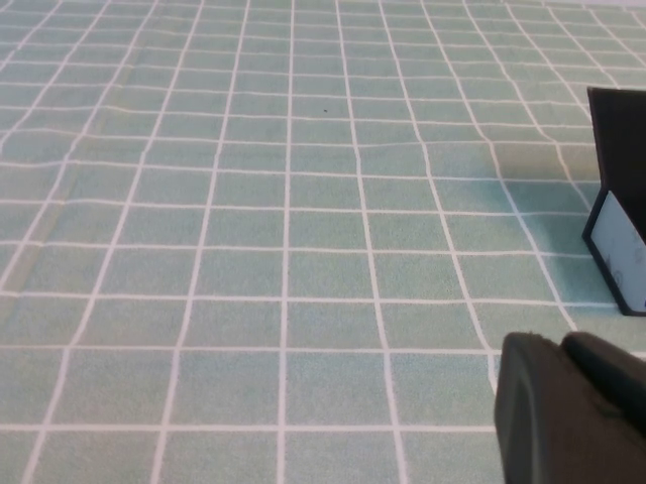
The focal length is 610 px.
Along the camera's viewing axis, how much farther is pixel x=174, y=203 than pixel x=344, y=422, in centimetres? -> approximately 11.8 cm
Give the depth of the case at x=617, y=253 relative to the camera. Give it in centimetres. -> approximately 33.0 cm
Estimate the true distance between pixel x=113, y=53 and the case at x=617, y=253. Give it in centimetres. -> approximately 44.9 cm
